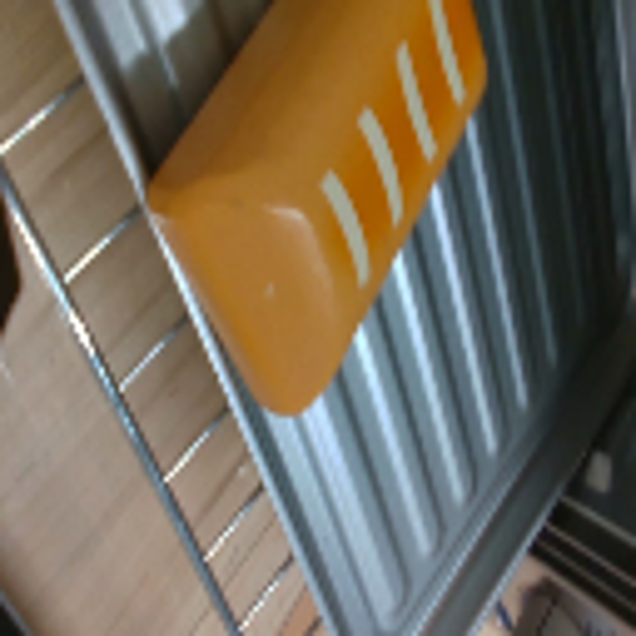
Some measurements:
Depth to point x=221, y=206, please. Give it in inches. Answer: around 4.8 inches
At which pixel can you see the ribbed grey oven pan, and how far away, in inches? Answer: x=474, y=424, 9.1 inches
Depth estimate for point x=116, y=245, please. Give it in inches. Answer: around 9.8 inches
